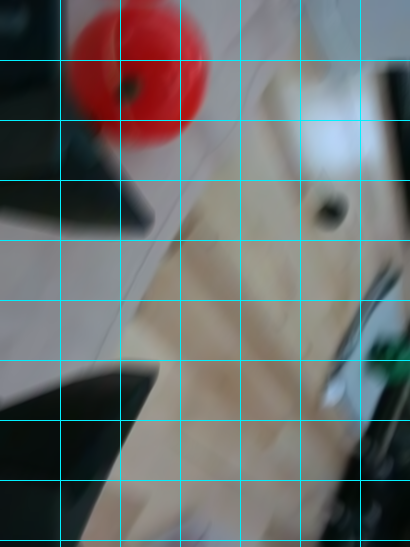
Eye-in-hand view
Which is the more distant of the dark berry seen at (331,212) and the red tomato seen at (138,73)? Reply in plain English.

The dark berry is more distant.

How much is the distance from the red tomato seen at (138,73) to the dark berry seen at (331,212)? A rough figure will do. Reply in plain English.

I get 26 cm.

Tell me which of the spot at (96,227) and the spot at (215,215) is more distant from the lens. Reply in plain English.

The spot at (215,215).

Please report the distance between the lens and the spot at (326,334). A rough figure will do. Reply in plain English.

Somewhere near 44 cm.

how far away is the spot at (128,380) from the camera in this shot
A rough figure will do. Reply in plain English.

I'd estimate 10 cm.

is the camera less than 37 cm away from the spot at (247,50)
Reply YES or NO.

YES

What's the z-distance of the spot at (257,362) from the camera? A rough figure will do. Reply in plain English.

Roughly 34 cm from the viewpoint.

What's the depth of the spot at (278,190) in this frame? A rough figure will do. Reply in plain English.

31 cm, roughly.

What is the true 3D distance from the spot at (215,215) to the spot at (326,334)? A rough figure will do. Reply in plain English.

It's about 25 cm.

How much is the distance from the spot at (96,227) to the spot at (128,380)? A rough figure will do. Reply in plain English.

~4 cm

